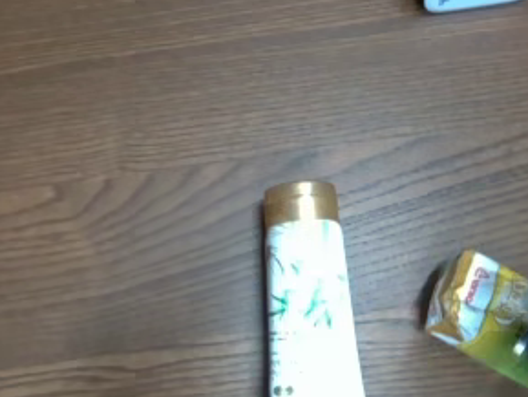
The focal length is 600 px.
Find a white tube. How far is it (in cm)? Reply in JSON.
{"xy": [315, 372], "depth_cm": 35.6}
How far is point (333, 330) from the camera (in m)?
0.361
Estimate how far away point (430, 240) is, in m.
0.412
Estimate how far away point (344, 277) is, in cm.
37.5
